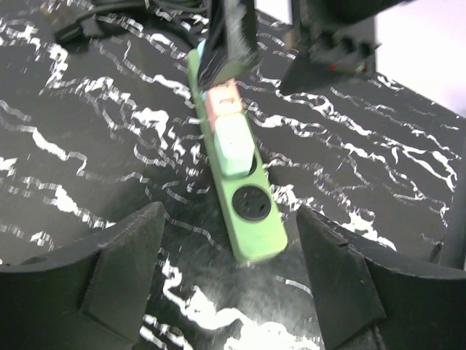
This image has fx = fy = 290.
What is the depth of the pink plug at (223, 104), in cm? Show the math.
Real span ≈ 3.2 cm
Opposite edges: (206, 110), (240, 100)
Apparent span = √((240 - 206)² + (110 - 100)²) = 35 px
Distance from the camera = focal length × real span / apparent span = 290 × 3.2 / 35 = 26.5 cm
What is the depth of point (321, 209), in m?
0.305
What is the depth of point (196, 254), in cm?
26.5
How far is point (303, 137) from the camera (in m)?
0.342
